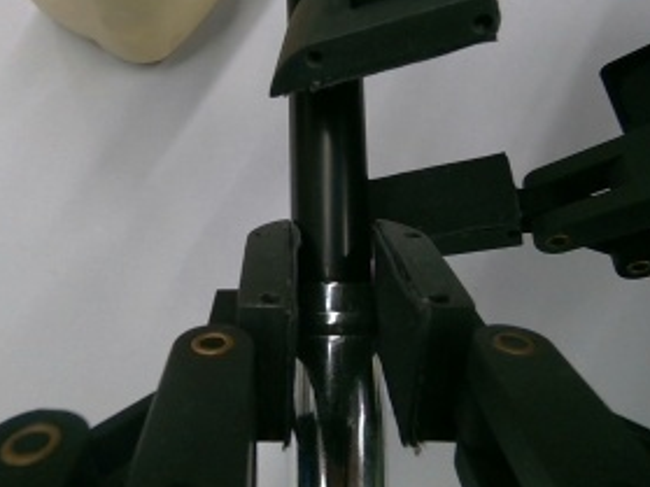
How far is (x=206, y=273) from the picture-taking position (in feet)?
0.67

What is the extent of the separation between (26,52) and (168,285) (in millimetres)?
132

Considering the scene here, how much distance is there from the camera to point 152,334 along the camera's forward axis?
0.20 metres

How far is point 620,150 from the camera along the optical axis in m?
0.12

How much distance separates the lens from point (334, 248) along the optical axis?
86mm

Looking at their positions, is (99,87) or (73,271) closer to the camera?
(73,271)

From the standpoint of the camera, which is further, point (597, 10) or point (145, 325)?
point (597, 10)

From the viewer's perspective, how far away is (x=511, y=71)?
23.6 cm

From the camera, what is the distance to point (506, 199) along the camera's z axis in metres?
0.12

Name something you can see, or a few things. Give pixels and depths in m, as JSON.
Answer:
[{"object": "black-and-chrome rod", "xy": [327, 189], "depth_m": 0.085}]

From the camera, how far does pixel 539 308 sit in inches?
8.26

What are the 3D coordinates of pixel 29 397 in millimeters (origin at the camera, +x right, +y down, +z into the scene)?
(-115, 60, 186)

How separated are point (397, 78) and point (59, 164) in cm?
15.5

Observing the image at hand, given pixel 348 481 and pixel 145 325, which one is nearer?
pixel 348 481

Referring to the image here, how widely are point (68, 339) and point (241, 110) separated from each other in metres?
0.12

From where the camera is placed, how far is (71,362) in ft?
0.62

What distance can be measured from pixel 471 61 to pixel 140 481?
232 mm

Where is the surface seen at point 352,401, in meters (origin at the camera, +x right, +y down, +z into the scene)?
(0.004, 0.026, 0.084)
